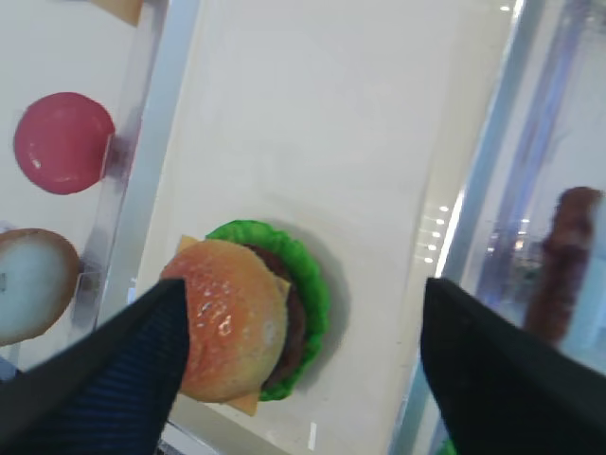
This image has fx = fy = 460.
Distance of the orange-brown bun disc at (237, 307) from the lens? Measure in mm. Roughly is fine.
about 247 mm

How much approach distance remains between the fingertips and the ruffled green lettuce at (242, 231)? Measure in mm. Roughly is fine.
about 184 mm

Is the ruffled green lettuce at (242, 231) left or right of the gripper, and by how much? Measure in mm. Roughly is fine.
left by 41 mm

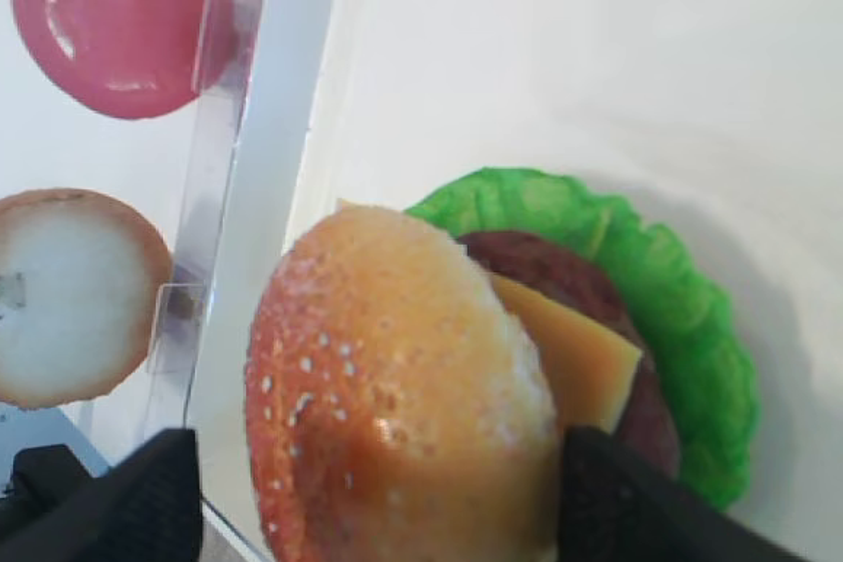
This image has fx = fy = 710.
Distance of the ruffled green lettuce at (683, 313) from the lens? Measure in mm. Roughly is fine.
about 151 mm

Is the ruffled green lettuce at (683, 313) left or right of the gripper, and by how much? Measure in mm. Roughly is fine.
right by 65 mm

